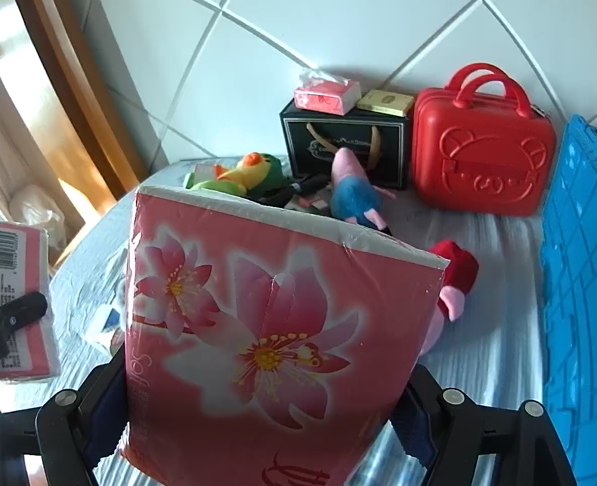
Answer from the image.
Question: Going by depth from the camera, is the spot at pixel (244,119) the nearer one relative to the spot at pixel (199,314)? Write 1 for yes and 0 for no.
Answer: 0

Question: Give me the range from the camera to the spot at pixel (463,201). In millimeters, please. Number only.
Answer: 565

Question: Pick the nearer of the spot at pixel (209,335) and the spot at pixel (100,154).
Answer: spot at pixel (209,335)

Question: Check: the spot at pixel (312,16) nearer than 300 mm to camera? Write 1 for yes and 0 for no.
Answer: 0

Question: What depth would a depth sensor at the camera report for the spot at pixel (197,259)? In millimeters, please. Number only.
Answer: 73

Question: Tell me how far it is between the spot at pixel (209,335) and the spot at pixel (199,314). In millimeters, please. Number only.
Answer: 6

